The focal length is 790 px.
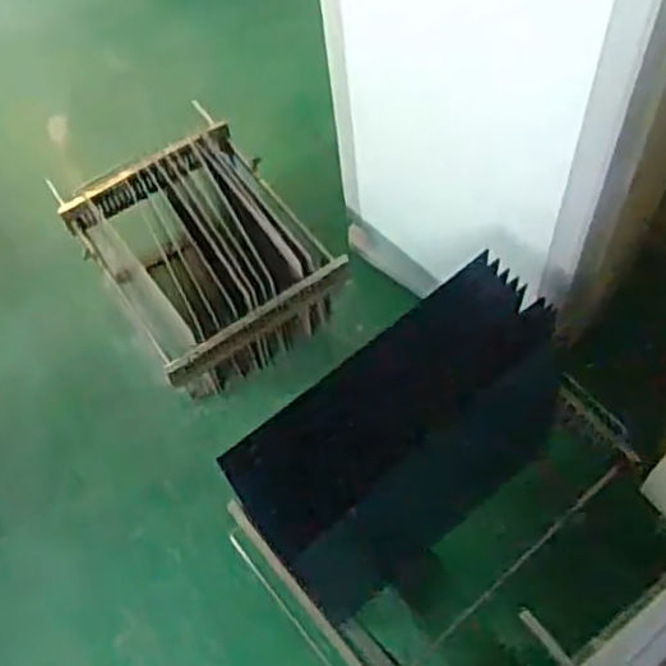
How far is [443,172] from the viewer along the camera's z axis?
1.417 m

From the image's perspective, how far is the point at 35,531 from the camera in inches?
62.07

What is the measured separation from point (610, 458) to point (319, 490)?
1.703 ft

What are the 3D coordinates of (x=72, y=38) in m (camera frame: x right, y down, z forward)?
(-0.837, -0.945, 2.564)

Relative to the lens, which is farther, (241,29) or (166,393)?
(241,29)

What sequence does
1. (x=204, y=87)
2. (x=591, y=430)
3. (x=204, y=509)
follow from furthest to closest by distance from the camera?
(x=204, y=87), (x=204, y=509), (x=591, y=430)

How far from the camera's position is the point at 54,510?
5.241 ft

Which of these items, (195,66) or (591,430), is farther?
(195,66)

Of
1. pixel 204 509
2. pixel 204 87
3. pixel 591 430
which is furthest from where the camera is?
pixel 204 87

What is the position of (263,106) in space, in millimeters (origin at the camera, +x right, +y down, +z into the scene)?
(-201, -659, 2297)

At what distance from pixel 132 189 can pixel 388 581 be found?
0.948m

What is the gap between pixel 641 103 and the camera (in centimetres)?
103.9

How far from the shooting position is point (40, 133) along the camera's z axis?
7.197 ft

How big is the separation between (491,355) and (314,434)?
1.152ft

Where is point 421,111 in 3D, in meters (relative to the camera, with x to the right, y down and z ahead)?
(0.153, -0.380, 1.342)

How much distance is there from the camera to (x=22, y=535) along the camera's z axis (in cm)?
156.9

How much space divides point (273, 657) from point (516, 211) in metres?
0.928

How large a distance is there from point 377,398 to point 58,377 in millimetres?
748

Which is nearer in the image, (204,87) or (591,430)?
(591,430)

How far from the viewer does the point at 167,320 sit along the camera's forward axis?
69.17 inches

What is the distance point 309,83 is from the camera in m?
2.277

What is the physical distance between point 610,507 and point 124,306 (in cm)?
109.5

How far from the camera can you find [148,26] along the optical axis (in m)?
2.542
